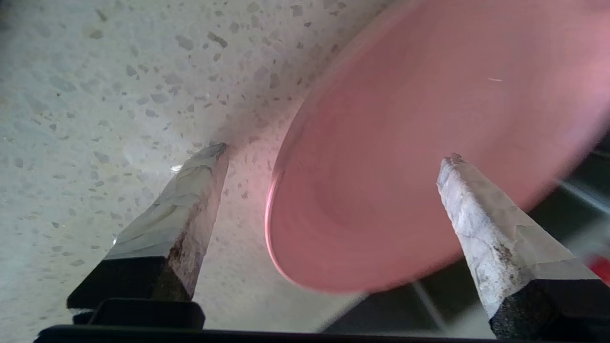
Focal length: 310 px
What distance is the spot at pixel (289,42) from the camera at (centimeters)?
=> approx. 10.8 centimeters
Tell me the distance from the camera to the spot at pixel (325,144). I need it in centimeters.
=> approx. 13.2 centimeters
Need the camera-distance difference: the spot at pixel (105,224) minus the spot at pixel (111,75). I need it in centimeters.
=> approx. 3.4 centimeters
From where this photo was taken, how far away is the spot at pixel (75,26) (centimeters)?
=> approx. 8.4 centimeters
